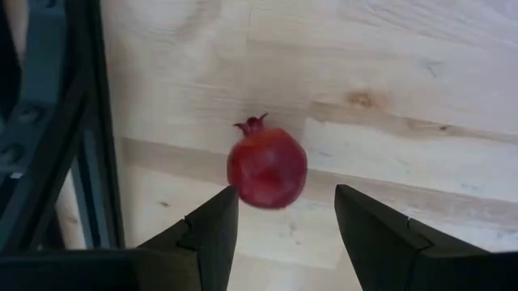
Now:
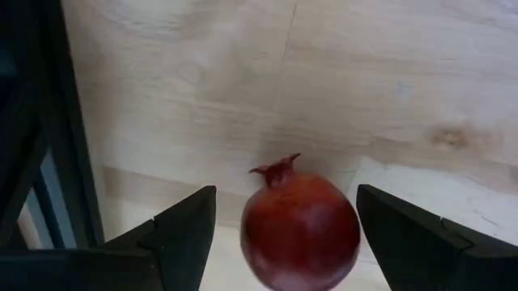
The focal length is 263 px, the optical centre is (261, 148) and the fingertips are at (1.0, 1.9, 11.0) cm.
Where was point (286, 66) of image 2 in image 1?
[248, 56]
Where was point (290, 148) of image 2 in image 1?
[256, 113]
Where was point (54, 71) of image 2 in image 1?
[97, 65]
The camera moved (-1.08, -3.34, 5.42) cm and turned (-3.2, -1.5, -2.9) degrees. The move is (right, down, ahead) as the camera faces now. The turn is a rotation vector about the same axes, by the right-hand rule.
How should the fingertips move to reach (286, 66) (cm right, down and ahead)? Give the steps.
In image 1: (248, 56)
Lens distortion: small
Corrected for the turn = (248, 56) rotated by (3.2, 1.5, 2.9) degrees = (260, 39)
Parallax in y = 39 - 66 = -27 px
Pixels from centre = 39 - 148 = -109 px
Depth = (focal length * move down - pixels from centre * move ahead) / parallax = (263 * (-3.34) - (-109) * 5.42) / (-27) = (-878.42 - (-590.78)) / (-27) = -287.64 / (-27) = 10.7 cm
Right of the camera = (x - centre x) * depth / focal length = (286 - 261) * 10.7 / 263 = 1.0 cm
Down from the camera = (y - centre y) * depth / focal length = (66 - 148) * 10.7 / 263 = -3.3 cm
From the fingertips = (right, down, depth) - fingertips = (1.0, -3.3, 10.7) - (1.0, 1.9, 11.0) = (0.0, -5.2, -0.3) cm
Between the fingers? no
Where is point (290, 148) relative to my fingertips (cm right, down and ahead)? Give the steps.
In image 1: (256, 113)
Lens distortion: small
Corrected for the turn = (256, 113) rotated by (3.2, 1.5, 2.9) degrees = (265, 98)
Parallax in y = 98 - 148 = -50 px
Pixels from centre = 98 - 148 = -50 px
Depth = (focal length * move down - pixels from centre * move ahead) / parallax = (263 * (-3.34) - (-50) * 5.42) / (-50) = (-878.42 - (-271)) / (-50) = -607.42 / (-50) = 12.1 cm
Right of the camera = (x - centre x) * depth / focal length = (290 - 261) * 12.1 / 263 = 1.3 cm
Down from the camera = (y - centre y) * depth / focal length = (148 - 148) * 12.1 / 263 = 0.0 cm
From the fingertips = (right, down, depth) - fingertips = (1.3, 0.0, 12.1) - (1.0, 1.9, 11.0) = (0.3, -1.9, 1.1) cm
Between the fingers? no
